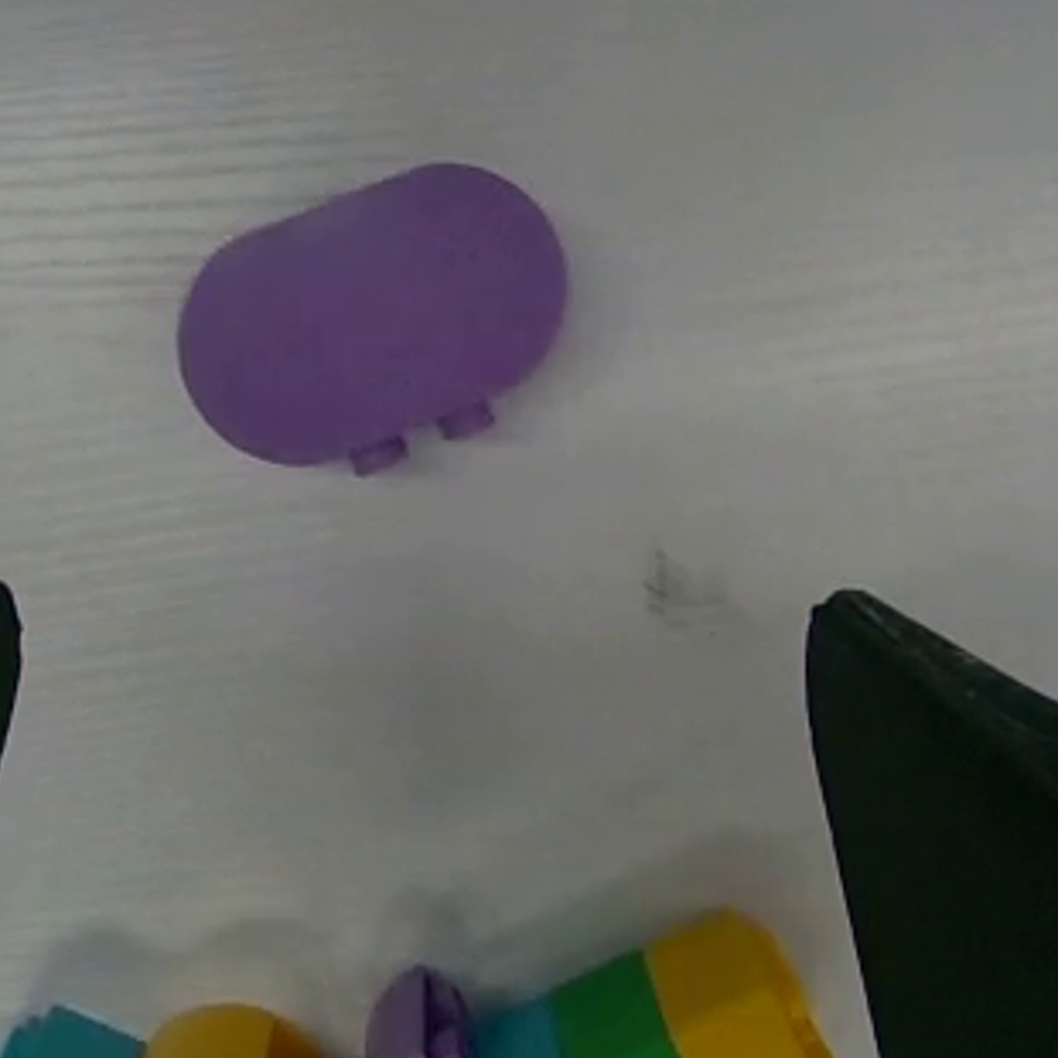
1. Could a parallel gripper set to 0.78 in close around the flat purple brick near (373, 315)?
no
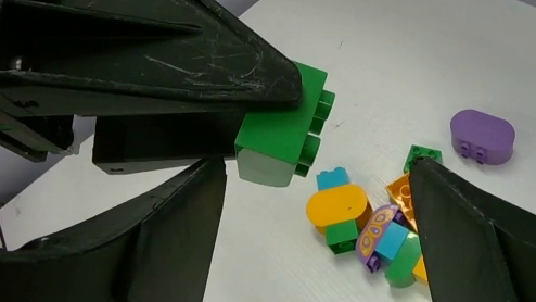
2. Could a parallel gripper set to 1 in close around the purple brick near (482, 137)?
no
